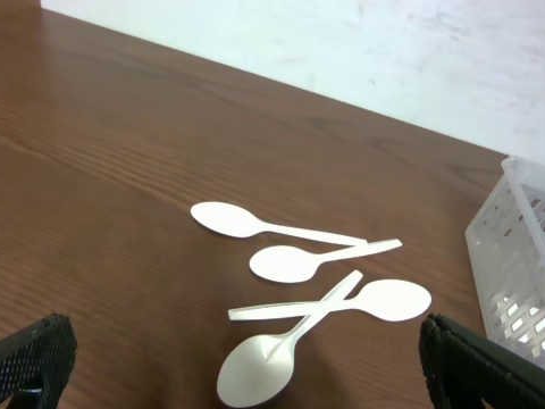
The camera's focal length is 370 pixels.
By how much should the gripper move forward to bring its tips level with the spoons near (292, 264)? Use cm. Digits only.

17.9

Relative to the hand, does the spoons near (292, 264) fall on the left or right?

right

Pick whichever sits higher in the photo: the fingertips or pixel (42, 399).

the fingertips

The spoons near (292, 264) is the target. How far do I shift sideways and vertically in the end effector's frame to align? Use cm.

right 4.1; down 10.4

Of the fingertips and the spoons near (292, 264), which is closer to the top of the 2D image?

the spoons near (292, 264)

